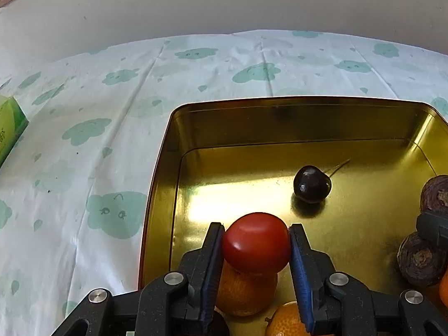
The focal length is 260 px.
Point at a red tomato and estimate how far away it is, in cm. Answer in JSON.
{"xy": [257, 243], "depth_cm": 10.1}
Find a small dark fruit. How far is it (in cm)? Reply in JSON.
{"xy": [312, 185], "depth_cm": 17.5}
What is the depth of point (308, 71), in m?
0.329
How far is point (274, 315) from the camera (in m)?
0.111
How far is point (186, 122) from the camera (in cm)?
19.3
